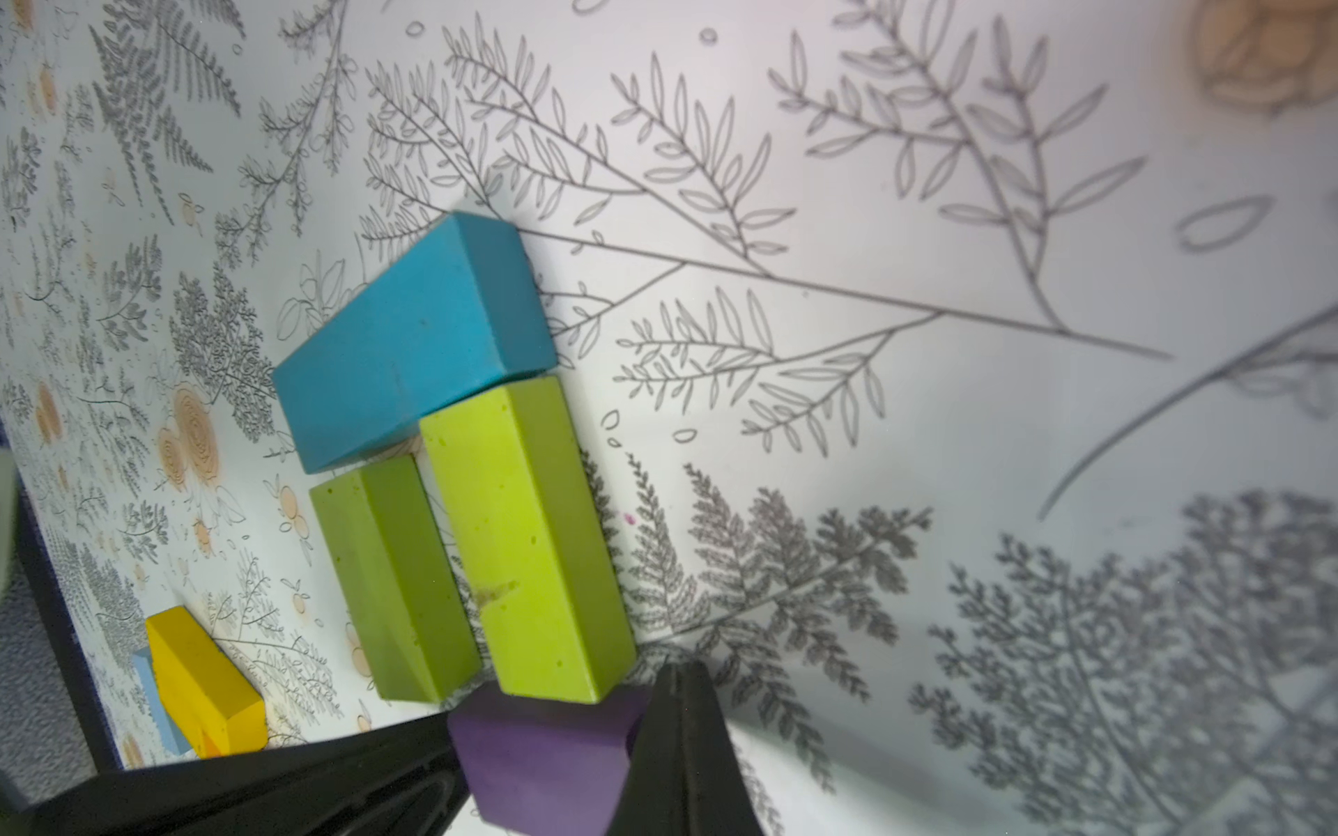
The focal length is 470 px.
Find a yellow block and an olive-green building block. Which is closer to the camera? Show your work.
Yellow block: at (211, 701), depth ≈ 22.1 cm
Olive-green building block: at (499, 442), depth ≈ 8.8 cm
Depths: 8.8 < 22.1
Closer: olive-green building block
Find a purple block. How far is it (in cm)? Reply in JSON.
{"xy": [546, 756], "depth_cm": 10.0}
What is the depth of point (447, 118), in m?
0.10
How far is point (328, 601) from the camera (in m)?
0.17
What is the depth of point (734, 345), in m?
0.08
